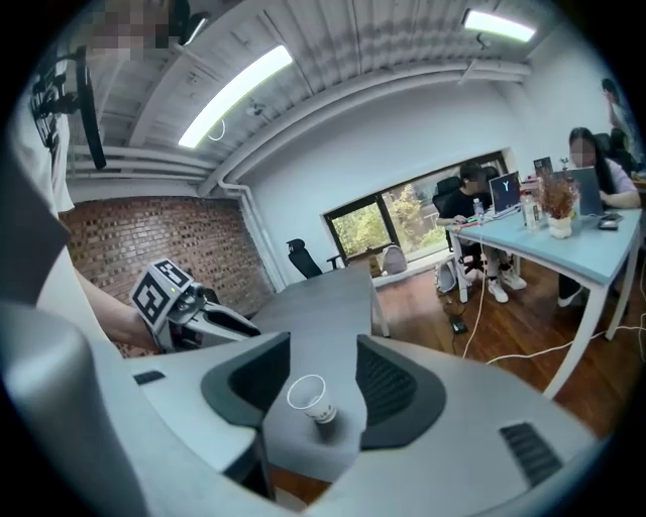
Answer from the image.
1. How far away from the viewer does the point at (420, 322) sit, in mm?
1120 mm
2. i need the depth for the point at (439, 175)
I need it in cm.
159.3 cm
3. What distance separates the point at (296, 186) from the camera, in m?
1.935 m
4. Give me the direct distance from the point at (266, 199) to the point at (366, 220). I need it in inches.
58.1 in
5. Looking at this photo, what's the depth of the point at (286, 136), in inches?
54.7 in
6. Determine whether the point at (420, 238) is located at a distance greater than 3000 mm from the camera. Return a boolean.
False
